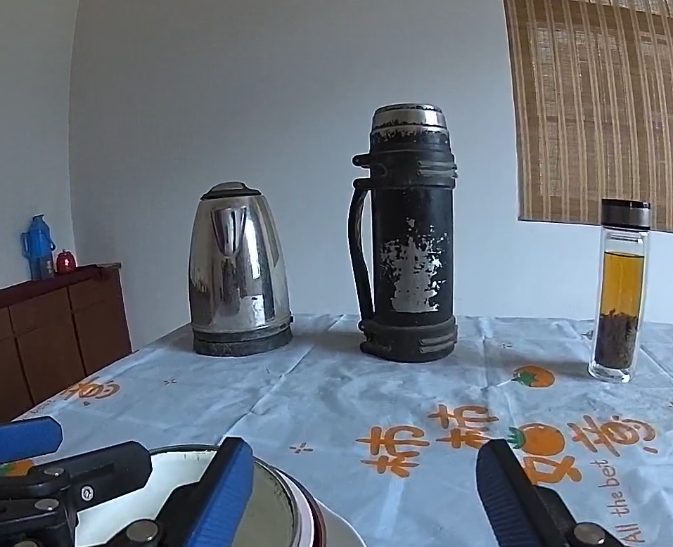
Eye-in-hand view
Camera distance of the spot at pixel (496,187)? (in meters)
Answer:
1.689 m
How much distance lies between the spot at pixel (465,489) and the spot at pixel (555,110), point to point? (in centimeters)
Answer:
178.8 cm
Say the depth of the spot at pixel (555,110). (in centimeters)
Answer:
159.2 cm
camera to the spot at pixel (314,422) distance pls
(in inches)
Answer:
15.6 in
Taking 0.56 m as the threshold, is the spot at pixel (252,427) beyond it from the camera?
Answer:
No
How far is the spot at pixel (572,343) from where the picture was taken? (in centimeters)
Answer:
56.9 cm
